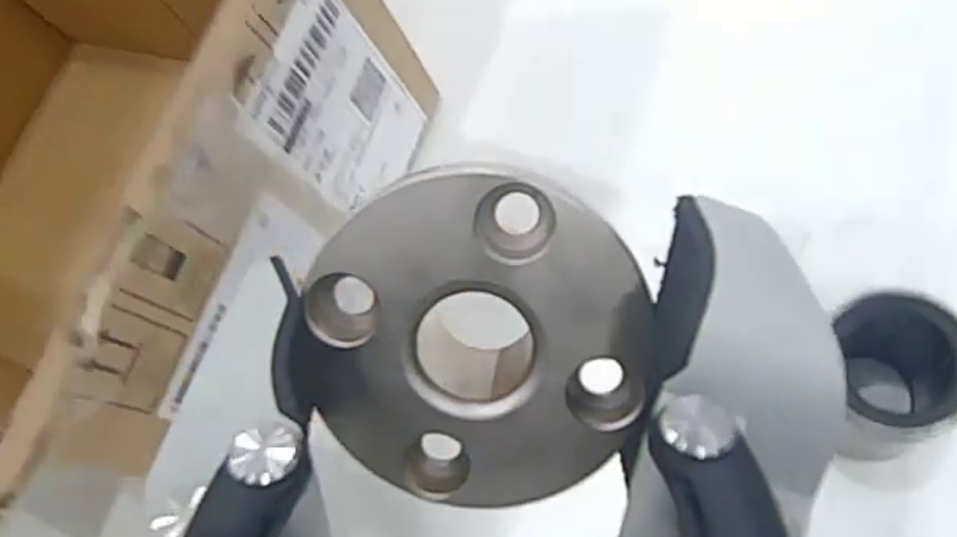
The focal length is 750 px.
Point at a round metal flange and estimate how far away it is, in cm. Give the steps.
Position in the image: (497, 398)
Opposite edges: (466, 504), (486, 167)
Span in pixels = sqrt((486 - 466)^2 + (504 - 167)^2) = 338 px
True span: about 5.5 cm
Depth = focal length * true span / span in pixels = 750 * 5.5 / 338 = 12.2 cm
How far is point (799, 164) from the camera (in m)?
0.353
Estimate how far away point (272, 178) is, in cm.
30.0
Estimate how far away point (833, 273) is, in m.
0.331
